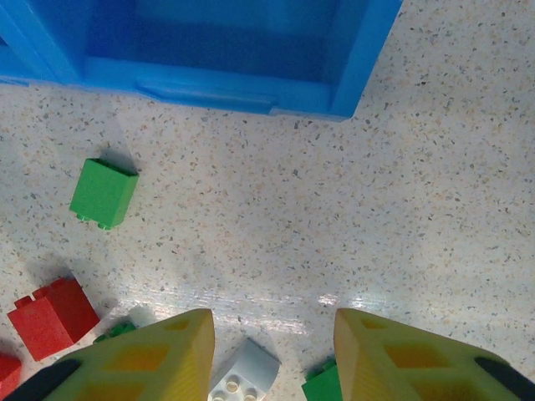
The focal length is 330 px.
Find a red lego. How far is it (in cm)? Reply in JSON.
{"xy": [51, 322], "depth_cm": 21.5}
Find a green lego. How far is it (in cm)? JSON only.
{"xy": [104, 188], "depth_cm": 21.6}
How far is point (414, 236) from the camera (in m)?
0.230
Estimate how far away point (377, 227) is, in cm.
23.0
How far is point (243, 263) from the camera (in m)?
0.237
